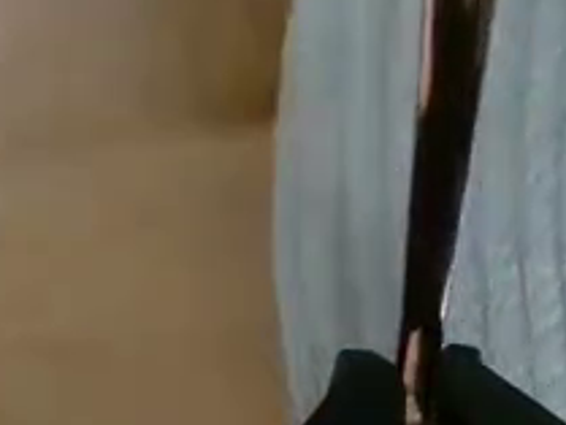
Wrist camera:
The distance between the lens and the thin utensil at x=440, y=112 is 112 mm.
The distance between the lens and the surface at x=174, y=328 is 118 mm.
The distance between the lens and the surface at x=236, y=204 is 114 mm.
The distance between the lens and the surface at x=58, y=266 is 116 mm.
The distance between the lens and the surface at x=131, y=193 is 114 mm.
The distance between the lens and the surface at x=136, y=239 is 115 mm.
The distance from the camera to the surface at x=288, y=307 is 117 mm.
